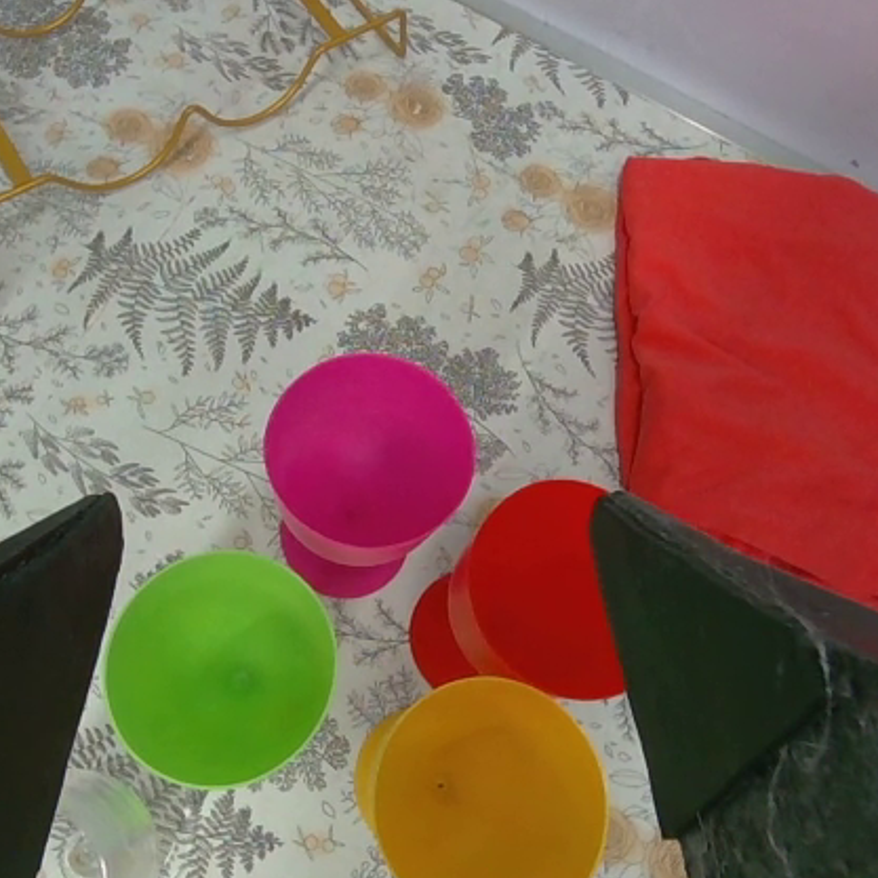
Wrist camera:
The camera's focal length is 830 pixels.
<question>If this photo were printed on thin paper and viewed from the printed side, on which side would the green bowl at (220, 657) be: right or left?</question>
<answer>left</answer>
<question>Is the green bowl at (220, 657) closest to the right or left edge of the photo?</question>
<answer>left</answer>
